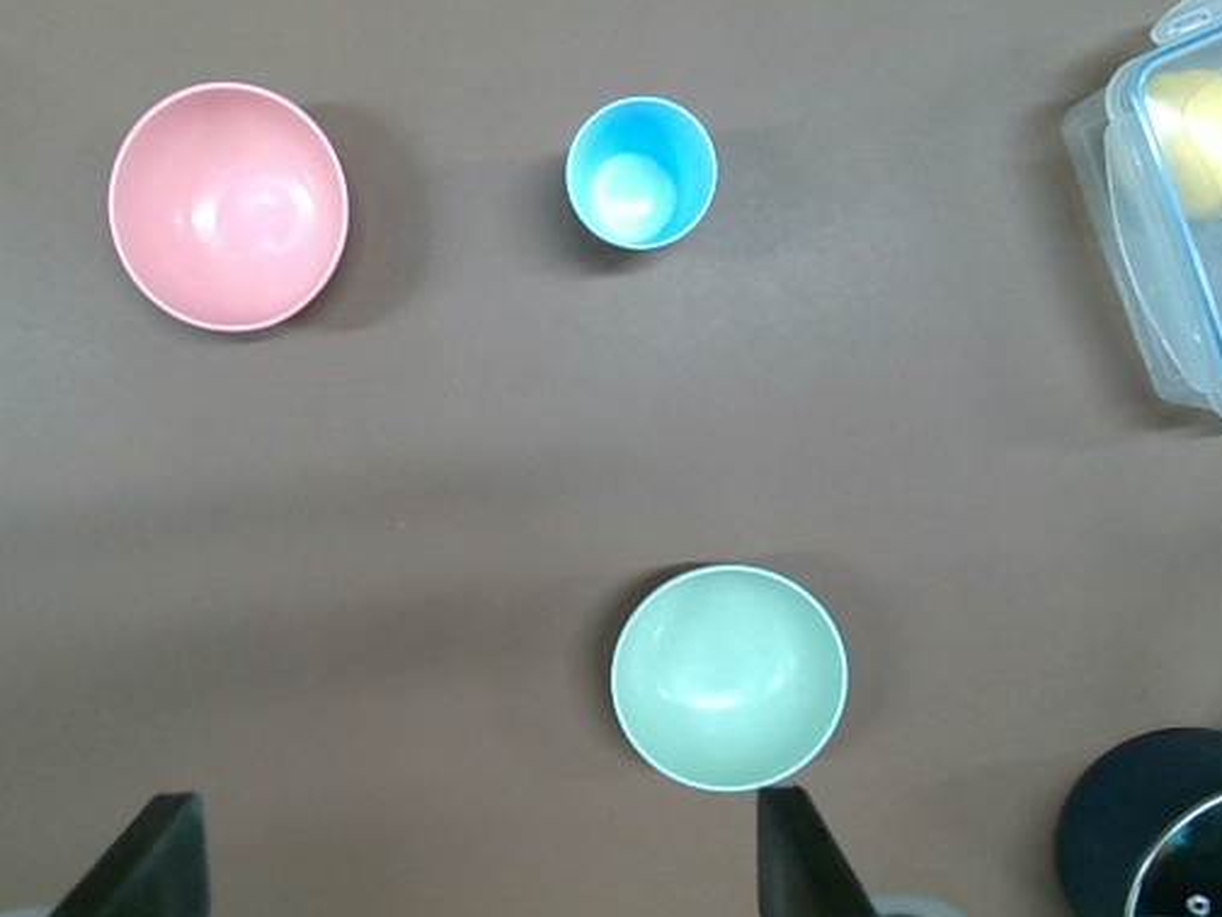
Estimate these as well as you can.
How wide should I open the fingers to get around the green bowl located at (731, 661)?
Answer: Approx. 13.7 cm.
